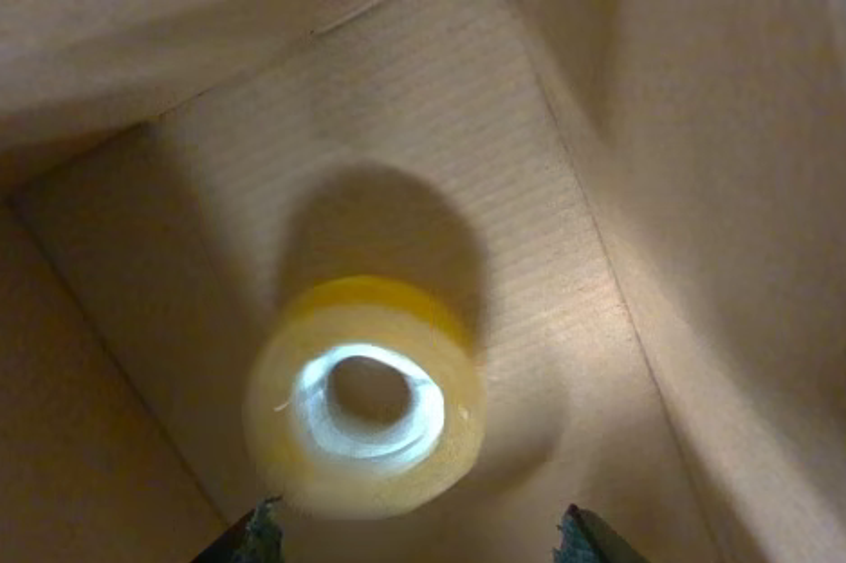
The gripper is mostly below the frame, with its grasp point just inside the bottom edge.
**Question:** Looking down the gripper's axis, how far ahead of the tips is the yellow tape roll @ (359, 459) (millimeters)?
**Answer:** 53

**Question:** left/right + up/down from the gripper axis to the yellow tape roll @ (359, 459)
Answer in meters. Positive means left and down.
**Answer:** [0.017, 0.025]

